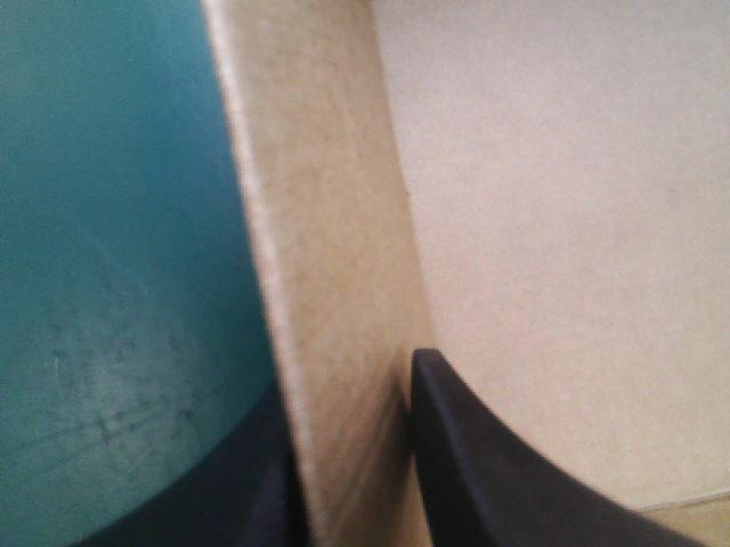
sensor-to-point (122, 344) distance: 19.0 centimetres
point (100, 430) observed depth: 19.2 centimetres
lens-to-point (623, 131) distance: 17.5 centimetres
point (37, 350) or point (226, 471) in front: point (226, 471)
range to point (32, 225): 18.7 centimetres
